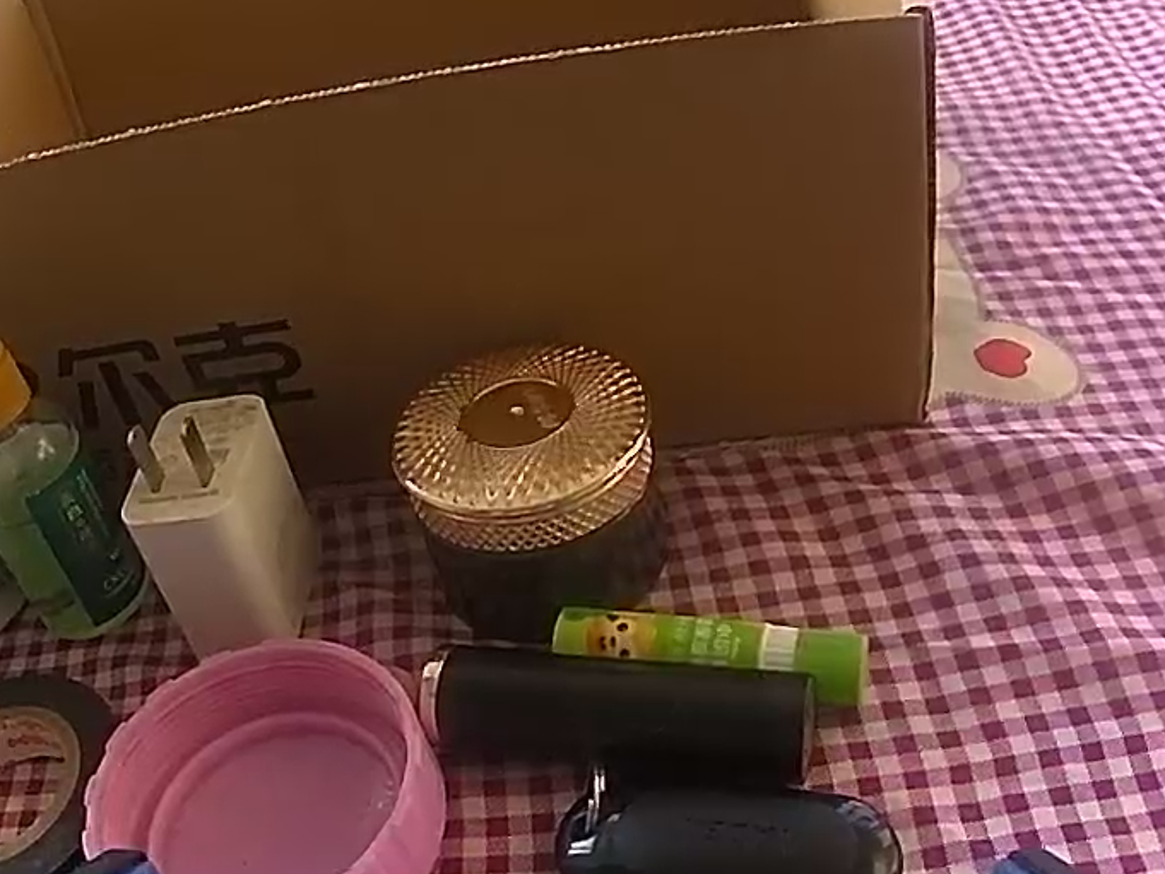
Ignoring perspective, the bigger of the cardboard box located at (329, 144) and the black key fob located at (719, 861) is the cardboard box.
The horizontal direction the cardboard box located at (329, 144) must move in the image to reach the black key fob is right.
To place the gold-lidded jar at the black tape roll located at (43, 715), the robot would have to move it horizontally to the left in the image.
